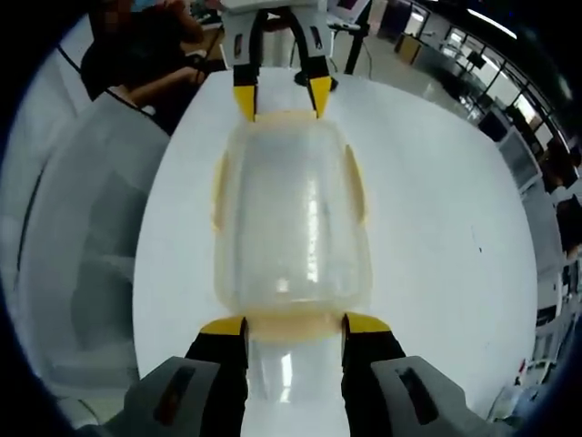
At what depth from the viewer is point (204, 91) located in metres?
0.33

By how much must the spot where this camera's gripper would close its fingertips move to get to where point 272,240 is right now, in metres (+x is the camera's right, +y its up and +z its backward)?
(-0.032, 0.039, -0.056)

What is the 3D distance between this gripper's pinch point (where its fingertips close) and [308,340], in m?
0.09

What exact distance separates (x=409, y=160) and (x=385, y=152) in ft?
0.18

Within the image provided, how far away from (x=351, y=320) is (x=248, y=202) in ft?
0.50

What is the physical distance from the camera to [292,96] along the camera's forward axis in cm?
33.2

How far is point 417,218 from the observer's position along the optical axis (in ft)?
0.82

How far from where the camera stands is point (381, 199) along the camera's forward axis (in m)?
0.26

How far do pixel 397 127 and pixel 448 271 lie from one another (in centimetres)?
29.9

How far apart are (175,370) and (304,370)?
0.18 meters

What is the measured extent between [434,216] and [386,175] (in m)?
0.11

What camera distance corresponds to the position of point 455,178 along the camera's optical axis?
0.985 feet

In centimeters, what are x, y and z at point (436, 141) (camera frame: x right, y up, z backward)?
(34.1, 19.7, -33.8)

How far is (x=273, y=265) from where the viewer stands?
17.3 cm

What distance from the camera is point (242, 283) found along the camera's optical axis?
16.6 centimetres

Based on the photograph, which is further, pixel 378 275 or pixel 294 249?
pixel 378 275

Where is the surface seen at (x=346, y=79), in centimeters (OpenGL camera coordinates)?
(13.9, 38.1, -39.2)

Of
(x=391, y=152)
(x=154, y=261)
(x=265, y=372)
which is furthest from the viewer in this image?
(x=391, y=152)

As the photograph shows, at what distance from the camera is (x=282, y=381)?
0.16m

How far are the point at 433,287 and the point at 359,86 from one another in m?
0.47

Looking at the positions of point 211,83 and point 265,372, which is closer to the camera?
point 265,372

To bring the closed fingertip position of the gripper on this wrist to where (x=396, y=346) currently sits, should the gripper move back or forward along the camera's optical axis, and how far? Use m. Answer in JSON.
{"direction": "back", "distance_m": 0.062}

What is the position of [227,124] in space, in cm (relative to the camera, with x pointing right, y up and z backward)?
(-11.4, 17.3, -29.0)

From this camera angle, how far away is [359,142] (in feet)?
0.97

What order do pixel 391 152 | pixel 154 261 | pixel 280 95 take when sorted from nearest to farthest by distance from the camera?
1. pixel 154 261
2. pixel 391 152
3. pixel 280 95

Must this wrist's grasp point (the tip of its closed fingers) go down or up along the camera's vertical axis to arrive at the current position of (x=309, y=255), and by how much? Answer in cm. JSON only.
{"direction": "up", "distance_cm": 2.6}

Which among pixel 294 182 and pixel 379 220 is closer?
pixel 294 182
